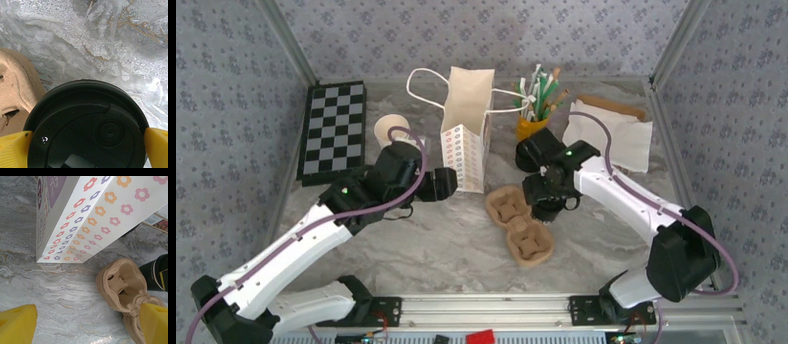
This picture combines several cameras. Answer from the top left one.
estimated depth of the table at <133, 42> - 187 mm
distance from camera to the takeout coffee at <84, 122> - 79 mm
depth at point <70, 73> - 193 mm
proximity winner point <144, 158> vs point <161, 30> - point <144, 158>
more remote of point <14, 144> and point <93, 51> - point <93, 51>
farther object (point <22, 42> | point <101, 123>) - point <22, 42>
